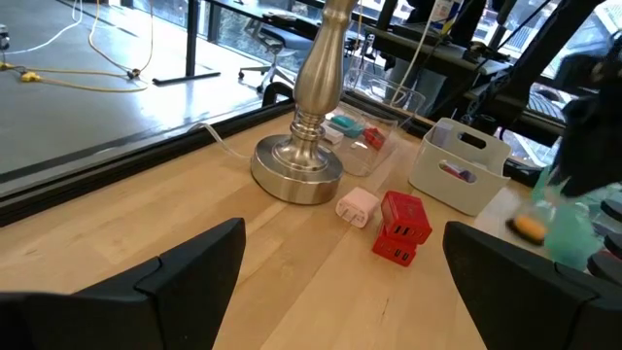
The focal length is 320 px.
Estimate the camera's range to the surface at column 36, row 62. 97.8 inches.
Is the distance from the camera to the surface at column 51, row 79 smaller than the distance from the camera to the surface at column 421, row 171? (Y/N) N.
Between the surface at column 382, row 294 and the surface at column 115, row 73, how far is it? 123.0 inches.
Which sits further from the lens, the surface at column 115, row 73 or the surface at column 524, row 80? The surface at column 115, row 73.
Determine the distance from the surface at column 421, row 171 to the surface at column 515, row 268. 17.8 inches.
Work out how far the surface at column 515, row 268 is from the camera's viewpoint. 2.8 inches.
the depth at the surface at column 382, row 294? 12.7 inches.
